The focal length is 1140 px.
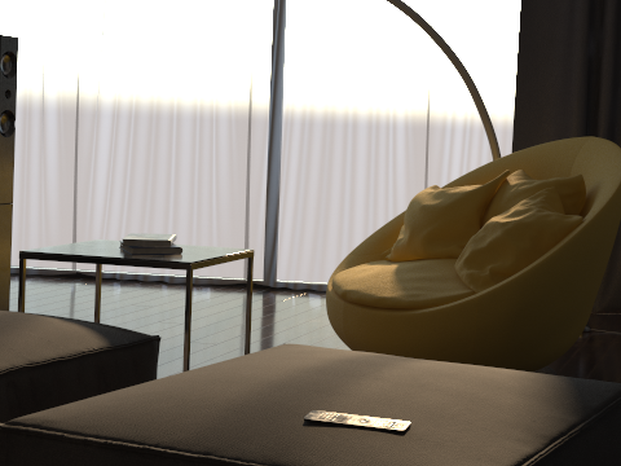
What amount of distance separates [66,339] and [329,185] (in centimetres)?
382

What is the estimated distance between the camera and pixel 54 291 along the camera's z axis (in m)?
6.91

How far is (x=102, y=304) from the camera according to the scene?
254 inches

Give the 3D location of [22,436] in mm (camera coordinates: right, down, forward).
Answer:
(-557, 399, 2443)

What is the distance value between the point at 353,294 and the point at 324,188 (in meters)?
2.55

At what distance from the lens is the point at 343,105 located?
22.7 ft

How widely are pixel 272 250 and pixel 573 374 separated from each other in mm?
2772

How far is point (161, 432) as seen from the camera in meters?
2.33

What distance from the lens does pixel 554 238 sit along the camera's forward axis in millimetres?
4139

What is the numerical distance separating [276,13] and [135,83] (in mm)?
979

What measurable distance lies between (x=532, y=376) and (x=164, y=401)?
875 mm

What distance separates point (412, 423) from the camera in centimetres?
228

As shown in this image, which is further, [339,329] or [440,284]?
[339,329]

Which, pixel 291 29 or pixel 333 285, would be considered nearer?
pixel 333 285

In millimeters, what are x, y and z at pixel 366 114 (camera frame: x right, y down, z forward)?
(333, -710, 6885)

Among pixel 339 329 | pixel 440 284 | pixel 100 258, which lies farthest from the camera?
pixel 339 329

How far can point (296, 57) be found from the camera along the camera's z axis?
6.94 m

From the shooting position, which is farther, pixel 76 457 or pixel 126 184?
pixel 126 184

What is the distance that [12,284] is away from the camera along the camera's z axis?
7.20 metres

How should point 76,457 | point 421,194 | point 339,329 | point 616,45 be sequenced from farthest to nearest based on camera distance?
1. point 616,45
2. point 421,194
3. point 339,329
4. point 76,457

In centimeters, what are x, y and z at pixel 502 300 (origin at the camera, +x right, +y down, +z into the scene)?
(67, 24, 398)

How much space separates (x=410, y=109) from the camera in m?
6.78

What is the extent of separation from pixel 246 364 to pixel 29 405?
56cm
